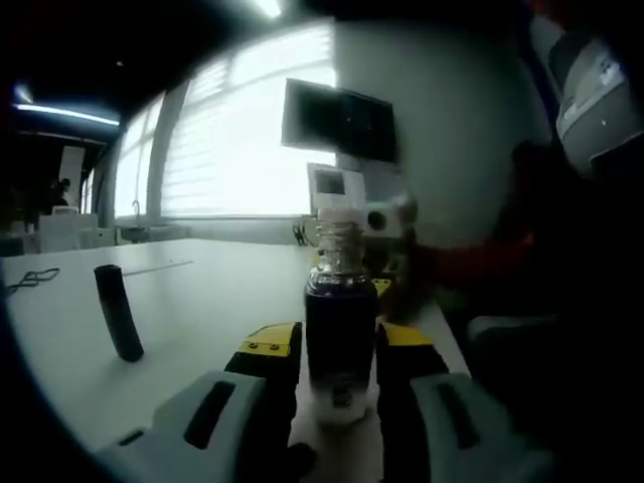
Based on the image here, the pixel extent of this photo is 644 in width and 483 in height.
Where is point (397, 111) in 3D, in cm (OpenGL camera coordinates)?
(39.7, 72.1, -101.3)

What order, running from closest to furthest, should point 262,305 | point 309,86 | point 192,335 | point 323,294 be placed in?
point 323,294, point 192,335, point 262,305, point 309,86

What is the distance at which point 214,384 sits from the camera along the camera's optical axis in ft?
0.17

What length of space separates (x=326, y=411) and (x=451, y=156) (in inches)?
48.06

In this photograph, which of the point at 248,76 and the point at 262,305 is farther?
the point at 248,76

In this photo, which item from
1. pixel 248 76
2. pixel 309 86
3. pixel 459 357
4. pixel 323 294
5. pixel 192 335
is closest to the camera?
pixel 323 294

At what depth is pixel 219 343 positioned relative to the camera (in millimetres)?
197

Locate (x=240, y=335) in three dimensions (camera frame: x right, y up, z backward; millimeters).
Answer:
(-104, -117, -219)

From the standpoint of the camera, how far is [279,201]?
129.3 centimetres

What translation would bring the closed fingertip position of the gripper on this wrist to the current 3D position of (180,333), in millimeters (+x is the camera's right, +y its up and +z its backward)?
(-181, -69, -73)

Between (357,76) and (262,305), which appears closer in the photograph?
(262,305)

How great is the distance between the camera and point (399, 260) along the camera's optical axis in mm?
265

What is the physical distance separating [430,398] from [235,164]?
157.7 centimetres

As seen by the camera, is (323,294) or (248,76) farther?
(248,76)

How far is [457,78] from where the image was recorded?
2.789 feet

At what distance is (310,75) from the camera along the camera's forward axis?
1.14 meters

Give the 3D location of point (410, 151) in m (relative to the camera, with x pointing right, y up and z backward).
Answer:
(0.442, 0.467, -1.027)

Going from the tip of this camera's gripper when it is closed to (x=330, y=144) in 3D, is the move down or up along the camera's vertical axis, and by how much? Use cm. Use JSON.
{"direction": "up", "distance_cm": 48.6}

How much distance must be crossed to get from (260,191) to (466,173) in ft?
4.12

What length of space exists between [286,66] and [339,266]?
1.71 metres

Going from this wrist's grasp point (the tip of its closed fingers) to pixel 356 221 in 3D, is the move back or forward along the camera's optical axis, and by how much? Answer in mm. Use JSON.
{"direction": "back", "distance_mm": 36}

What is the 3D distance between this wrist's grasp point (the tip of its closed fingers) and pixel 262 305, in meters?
0.22

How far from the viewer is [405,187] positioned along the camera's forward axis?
1.06 m

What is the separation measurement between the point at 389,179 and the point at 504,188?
69.8cm

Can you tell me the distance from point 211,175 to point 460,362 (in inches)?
68.81

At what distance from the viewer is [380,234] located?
0.27 metres

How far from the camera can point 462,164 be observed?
3.095 ft
